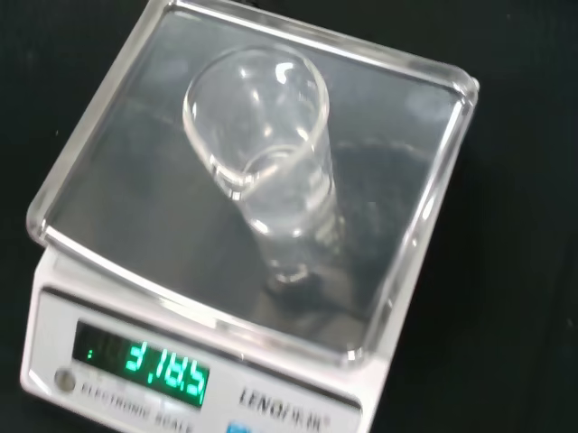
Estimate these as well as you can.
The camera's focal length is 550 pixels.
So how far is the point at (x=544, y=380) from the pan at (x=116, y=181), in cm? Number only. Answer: 25.1
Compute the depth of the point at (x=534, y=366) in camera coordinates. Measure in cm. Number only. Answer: 30.5
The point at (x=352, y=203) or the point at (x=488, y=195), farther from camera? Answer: point at (x=488, y=195)
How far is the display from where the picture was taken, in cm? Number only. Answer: 28.7
